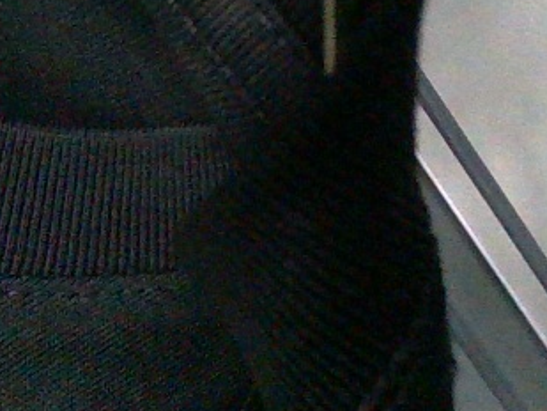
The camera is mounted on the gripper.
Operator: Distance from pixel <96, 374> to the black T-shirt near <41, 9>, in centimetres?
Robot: 4.9 centimeters
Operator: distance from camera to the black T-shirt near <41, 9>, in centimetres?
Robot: 9.3 centimeters
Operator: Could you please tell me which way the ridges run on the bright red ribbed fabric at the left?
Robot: The ribbed fabric at the left is actually dark, close to black, and its ridges run roughly up and down.
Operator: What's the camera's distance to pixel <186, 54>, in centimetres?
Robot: 7.4 centimeters
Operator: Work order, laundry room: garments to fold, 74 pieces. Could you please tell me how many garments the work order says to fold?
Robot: 74 pieces
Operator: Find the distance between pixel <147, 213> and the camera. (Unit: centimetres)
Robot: 9.1 centimeters
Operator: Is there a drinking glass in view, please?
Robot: No, there isn't.
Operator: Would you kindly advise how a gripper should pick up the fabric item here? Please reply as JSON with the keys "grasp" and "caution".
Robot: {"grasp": "Pinch a fold of the fabric gently and lift slowly", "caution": "Avoid snagging or stretching the knit"}
